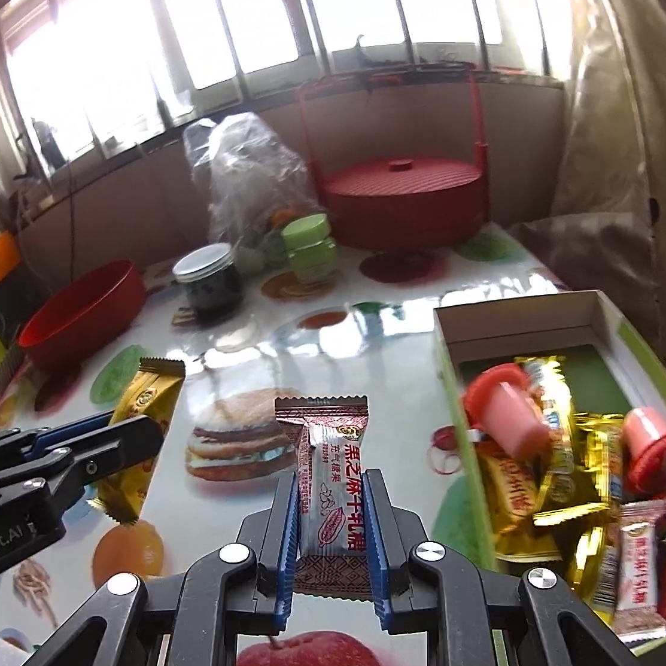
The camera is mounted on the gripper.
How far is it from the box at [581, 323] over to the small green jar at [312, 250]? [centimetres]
It's about 26.9 centimetres.
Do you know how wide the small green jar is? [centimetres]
I'd estimate 5.2 centimetres.
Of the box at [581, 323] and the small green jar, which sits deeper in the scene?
The small green jar is farther.
